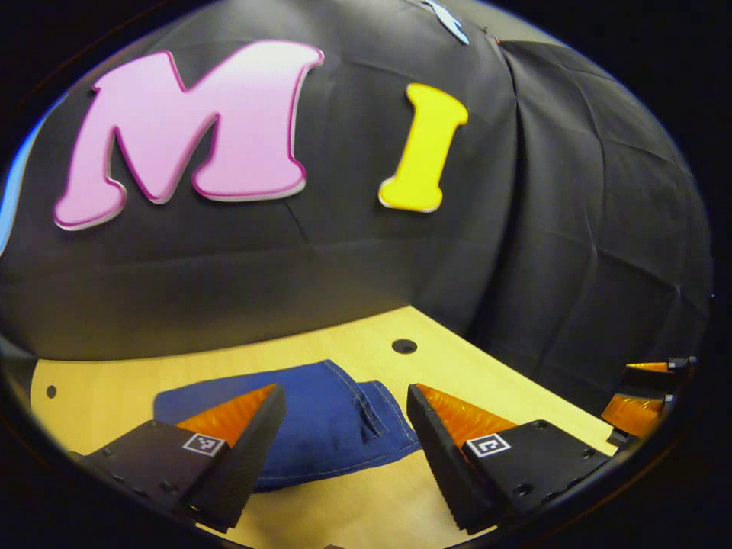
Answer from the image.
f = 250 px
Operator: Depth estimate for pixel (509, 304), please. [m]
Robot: 0.636 meters
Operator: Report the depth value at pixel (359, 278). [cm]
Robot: 49.2 centimeters
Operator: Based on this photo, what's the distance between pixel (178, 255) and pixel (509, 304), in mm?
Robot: 788 millimeters
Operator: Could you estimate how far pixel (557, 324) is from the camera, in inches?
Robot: 20.8 inches
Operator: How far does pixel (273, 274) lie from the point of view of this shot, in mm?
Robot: 387 millimeters
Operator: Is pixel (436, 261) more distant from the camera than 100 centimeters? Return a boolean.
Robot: false
